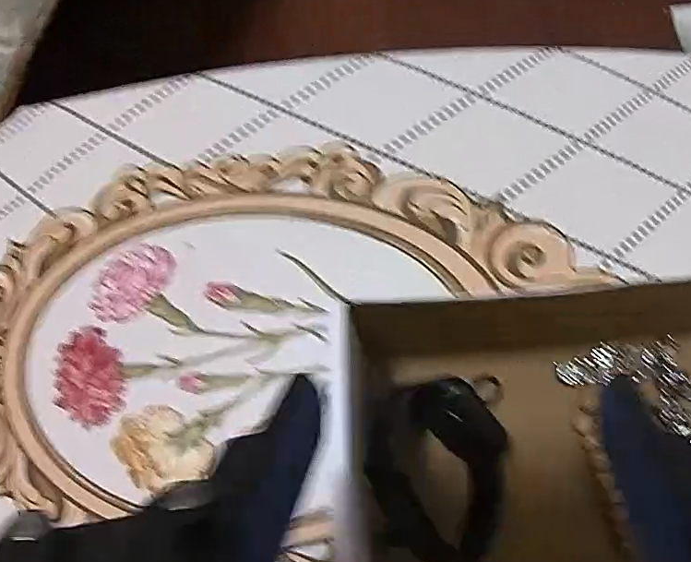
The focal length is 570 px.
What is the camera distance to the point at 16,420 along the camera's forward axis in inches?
9.88

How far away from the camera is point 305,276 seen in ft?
0.86

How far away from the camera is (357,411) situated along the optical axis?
18.8 centimetres

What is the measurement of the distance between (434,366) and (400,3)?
0.83 m

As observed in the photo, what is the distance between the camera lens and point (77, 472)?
0.788ft

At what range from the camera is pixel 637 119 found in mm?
272

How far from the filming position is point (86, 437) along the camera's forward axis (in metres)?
0.24

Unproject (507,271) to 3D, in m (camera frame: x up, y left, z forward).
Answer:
(0.004, -0.074, 0.251)

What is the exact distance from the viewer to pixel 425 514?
0.20m

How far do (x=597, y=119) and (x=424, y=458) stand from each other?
0.646ft

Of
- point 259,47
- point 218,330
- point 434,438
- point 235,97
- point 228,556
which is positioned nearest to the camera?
point 228,556

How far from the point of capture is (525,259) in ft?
0.83

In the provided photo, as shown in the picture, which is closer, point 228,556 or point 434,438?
point 228,556

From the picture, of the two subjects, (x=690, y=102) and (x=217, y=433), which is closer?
(x=217, y=433)

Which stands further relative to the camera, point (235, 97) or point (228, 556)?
point (235, 97)

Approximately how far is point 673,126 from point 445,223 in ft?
0.48

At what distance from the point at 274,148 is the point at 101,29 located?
0.89 metres

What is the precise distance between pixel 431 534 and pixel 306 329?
0.10 meters

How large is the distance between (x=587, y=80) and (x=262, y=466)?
282 millimetres

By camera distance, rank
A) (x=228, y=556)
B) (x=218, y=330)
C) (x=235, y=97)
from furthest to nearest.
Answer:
(x=235, y=97) → (x=218, y=330) → (x=228, y=556)

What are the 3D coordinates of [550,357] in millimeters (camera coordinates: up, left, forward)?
(-34, -88, 233)

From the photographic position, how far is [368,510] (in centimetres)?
19.0

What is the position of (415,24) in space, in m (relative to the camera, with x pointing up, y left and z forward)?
(0.427, -0.106, 0.872)
